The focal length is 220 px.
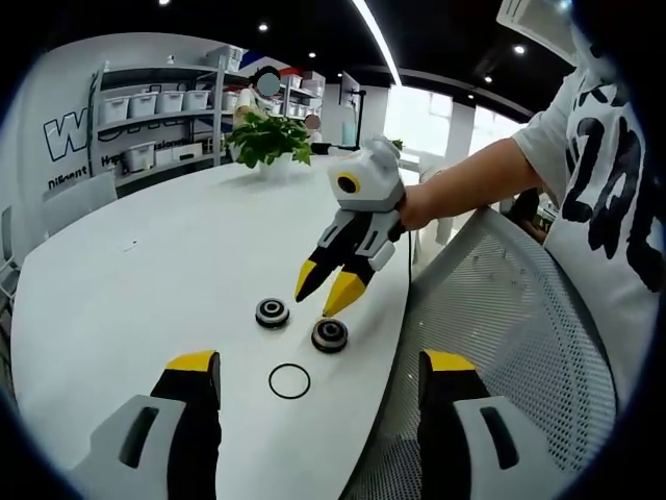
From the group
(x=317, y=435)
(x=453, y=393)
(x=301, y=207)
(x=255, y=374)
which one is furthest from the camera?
(x=301, y=207)

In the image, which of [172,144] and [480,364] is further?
[172,144]

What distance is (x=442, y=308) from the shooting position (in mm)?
283

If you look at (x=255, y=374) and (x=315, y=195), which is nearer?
(x=255, y=374)

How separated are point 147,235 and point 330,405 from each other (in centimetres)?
55.4

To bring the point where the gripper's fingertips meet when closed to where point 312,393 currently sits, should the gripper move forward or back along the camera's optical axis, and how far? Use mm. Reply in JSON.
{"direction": "forward", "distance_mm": 80}

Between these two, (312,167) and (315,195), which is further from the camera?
(312,167)

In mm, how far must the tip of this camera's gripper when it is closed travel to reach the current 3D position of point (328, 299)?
95

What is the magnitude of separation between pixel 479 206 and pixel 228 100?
9.711ft

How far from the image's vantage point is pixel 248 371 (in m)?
0.21

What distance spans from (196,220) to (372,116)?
215.55 inches

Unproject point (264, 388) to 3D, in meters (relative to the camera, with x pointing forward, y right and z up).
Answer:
(0.193, -0.066, -0.141)

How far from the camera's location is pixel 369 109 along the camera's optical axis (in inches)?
180.58

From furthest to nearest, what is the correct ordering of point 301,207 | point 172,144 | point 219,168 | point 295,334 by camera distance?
point 172,144 > point 219,168 > point 301,207 > point 295,334

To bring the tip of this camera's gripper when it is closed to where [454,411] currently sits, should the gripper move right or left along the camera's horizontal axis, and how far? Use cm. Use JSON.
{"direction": "right", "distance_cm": 4.1}

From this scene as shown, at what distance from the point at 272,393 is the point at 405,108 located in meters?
5.90

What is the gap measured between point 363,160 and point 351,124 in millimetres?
2105

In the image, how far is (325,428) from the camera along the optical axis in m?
0.16

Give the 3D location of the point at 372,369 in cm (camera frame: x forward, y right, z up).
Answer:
(22.7, 5.1, -13.4)

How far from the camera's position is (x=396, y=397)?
0.684 feet

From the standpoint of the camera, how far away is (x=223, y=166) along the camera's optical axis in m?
1.21

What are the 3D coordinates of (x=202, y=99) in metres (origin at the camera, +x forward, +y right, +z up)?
(1.650, -1.356, 1.659)

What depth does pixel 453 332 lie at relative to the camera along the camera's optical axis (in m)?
0.23

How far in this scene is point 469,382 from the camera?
0.224 feet

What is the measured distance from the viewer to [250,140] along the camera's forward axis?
0.76 metres

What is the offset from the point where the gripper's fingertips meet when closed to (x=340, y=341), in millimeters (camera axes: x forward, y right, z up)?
(125, 11, -43)

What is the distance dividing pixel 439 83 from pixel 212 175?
545.2cm
